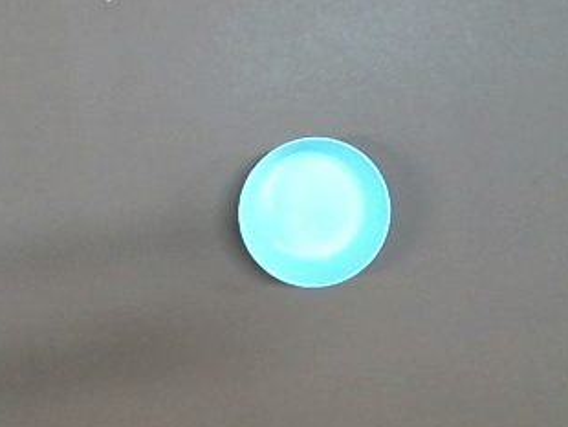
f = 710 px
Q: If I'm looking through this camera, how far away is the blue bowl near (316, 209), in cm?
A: 59.9cm
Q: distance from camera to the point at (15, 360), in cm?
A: 60.7cm
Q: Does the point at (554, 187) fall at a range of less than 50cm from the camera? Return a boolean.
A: false
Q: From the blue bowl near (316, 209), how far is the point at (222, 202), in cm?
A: 7.9cm
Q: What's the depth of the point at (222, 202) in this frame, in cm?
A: 60.2cm
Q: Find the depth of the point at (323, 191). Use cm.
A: 59.7cm
